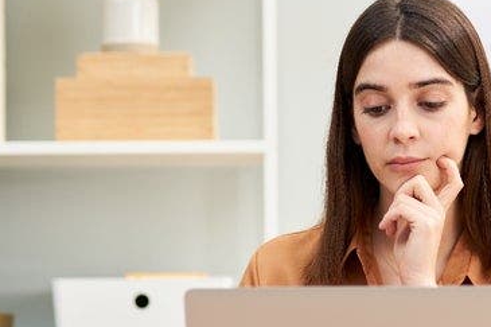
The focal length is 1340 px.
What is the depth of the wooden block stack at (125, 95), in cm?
235.5
